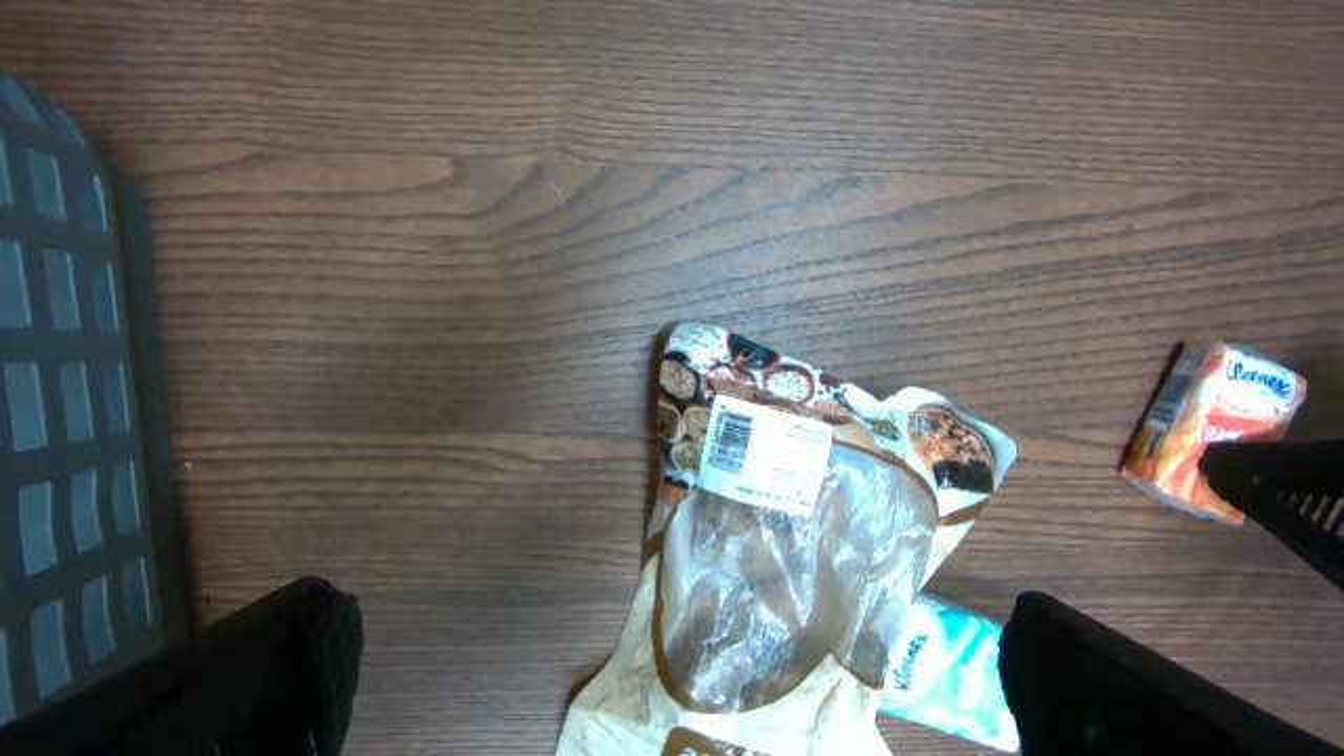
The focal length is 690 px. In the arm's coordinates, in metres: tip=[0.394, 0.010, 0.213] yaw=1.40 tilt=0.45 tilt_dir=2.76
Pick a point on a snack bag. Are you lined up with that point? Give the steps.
Snack bag: pixel (1229, 400)
Going straight down, the gripper lands at: (624, 447)
Error right in the picture: about 0.279 m
Error up in the picture: about 0.023 m
Picture right, in the arm's axes = (cos(yaw), sin(yaw)) = (cos(1.40), sin(1.40)) = (0.170, 0.985)
Picture up, in the arm's axes = (-sin(yaw), cos(yaw)) = (-0.985, 0.170)
Move = error right * picture right + error up * picture up = 0.279 * (0.170, 0.985) + 0.023 * (-0.985, 0.170) = (0.025, 0.279) m
Goal = tip + move = (0.394, 0.010) + (0.025, 0.279) = (0.419, 0.289) m
Length of the move = sqrt(0.025^2 + 0.279^2) = 0.280 m
Lined up (within 0.02 m)? 0.280 >= 0.02, so no
